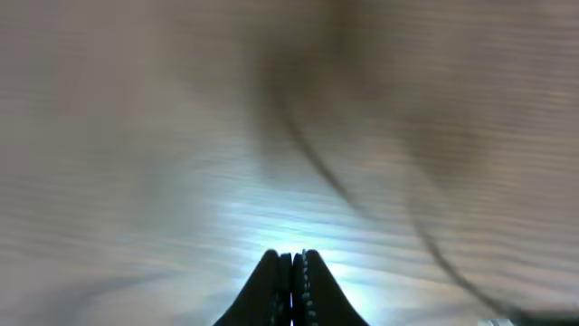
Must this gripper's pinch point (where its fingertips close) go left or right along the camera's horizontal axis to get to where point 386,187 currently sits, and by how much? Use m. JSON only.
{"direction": "right", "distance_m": 0.059}

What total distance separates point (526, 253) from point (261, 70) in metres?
0.20

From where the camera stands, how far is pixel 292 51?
169 millimetres

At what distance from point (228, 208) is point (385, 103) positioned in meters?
0.11

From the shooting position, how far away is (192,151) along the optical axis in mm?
176

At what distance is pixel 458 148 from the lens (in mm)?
176

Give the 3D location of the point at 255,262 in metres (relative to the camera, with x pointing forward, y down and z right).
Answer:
(0.185, 0.062, -0.023)

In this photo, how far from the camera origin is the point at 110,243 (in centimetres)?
18.3

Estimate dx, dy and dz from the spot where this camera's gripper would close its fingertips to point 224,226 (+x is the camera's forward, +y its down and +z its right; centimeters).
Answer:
(8.6, 0.5, -4.0)

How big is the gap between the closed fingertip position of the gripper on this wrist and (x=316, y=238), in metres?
0.09

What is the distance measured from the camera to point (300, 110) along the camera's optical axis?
0.17 m

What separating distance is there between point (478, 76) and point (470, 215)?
0.08 m

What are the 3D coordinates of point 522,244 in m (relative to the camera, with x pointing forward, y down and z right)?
(0.183, 0.051, 0.145)

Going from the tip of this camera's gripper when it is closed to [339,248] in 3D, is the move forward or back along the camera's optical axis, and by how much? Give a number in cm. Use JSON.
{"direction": "forward", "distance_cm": 8.8}

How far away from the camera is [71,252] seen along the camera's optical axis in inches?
7.24

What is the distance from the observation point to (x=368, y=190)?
0.18 meters

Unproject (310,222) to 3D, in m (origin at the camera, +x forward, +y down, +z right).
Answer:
(0.181, 0.036, 0.012)

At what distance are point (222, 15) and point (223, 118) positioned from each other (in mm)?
58

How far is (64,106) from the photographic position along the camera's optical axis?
0.17m

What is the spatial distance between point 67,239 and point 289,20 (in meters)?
0.19

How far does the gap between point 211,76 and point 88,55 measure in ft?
0.24

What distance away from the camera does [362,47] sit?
0.17 m
